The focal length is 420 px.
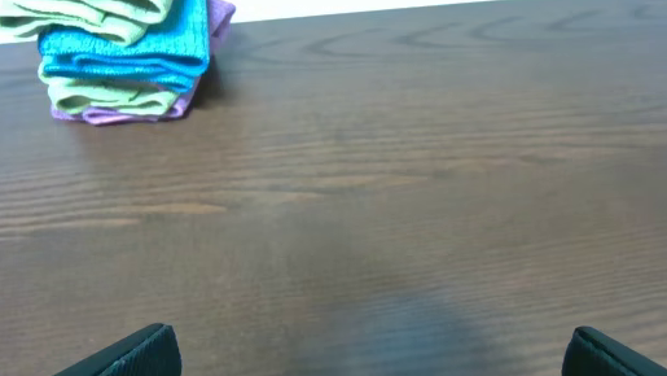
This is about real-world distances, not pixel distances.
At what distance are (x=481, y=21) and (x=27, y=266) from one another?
0.546m

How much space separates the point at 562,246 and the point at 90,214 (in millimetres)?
342

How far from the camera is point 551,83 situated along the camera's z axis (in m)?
0.426

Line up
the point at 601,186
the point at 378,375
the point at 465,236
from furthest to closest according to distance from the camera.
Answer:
the point at 601,186, the point at 465,236, the point at 378,375

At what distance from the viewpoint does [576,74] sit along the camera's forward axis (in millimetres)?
436

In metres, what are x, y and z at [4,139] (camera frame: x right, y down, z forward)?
(-0.296, -0.044, 0.403)

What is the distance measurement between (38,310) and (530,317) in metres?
0.298

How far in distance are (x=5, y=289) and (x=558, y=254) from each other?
36.0 cm

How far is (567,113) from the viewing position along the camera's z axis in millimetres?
386

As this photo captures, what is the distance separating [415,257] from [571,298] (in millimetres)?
100

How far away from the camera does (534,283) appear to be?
0.837ft

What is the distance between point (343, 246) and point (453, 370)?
10.6cm

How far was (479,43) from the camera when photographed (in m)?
0.500

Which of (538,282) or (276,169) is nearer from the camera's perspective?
(538,282)

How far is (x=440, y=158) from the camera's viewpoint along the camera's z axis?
1.144ft

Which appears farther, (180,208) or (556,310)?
(180,208)

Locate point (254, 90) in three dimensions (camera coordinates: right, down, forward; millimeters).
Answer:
(-81, -101, 445)

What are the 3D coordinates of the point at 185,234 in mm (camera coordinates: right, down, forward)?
(-104, 33, 306)

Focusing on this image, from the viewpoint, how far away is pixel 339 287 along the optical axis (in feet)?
0.865

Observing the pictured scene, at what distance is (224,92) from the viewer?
44.4 cm

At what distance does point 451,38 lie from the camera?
512 mm

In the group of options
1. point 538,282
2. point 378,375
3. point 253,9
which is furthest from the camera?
point 253,9

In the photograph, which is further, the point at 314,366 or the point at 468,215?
the point at 468,215
